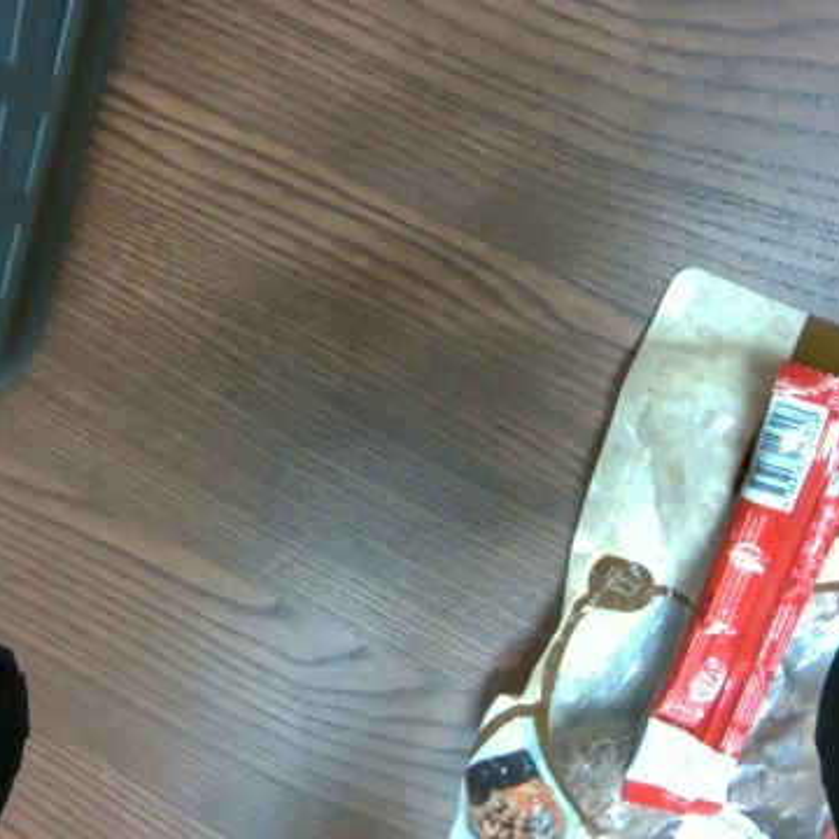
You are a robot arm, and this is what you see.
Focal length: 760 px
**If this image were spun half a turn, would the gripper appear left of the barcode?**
no

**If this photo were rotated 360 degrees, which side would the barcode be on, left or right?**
right

